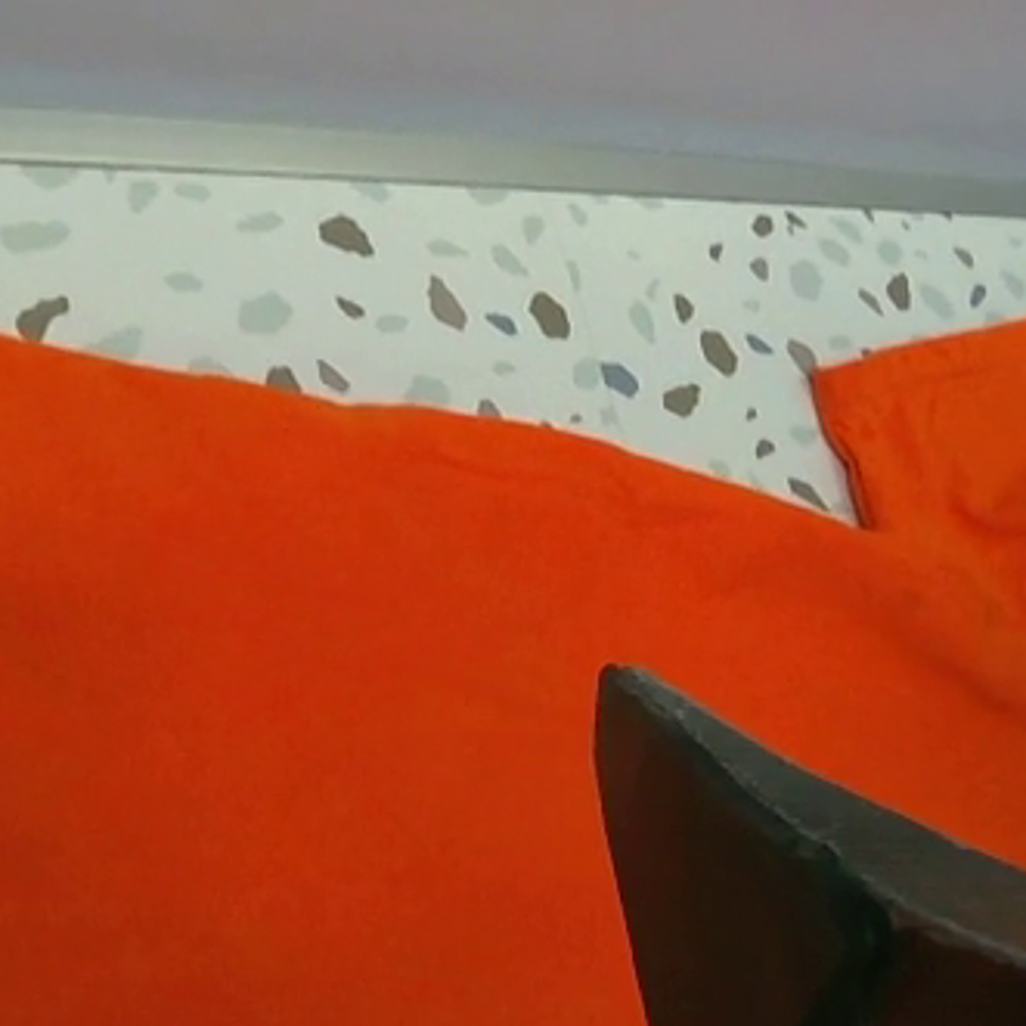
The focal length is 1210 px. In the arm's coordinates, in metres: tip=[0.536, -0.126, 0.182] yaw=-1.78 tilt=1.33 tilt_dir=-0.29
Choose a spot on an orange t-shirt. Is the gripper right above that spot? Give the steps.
Orange t-shirt: at (271, 950)
Where the gripper would land: (68, 897)
Gap right in the image ≈ 0.051 m
Gap up in the image ≈ -0.010 m
Image right, in the arm's axes = (cos(yaw), sin(yaw)) = (cos(-1.78), sin(-1.78)) = (-0.208, -0.978)
Image up, in the arm's axes = (-sin(yaw), cos(yaw)) = (0.978, -0.208)
Move = gap right × image right + gap up × image up = 0.051 × (-0.208, -0.978) + (-0.010) × (0.978, -0.208) = (-0.020, -0.048) m
New position = tip + move = (0.536, -0.126) + (-0.020, -0.048) = (0.516, -0.174) m
Length of the move = √((-0.020)² + (-0.048)²) = 0.052 m
Lined up (within 0.02 m)? 0.052 ≥ 0.02, so no
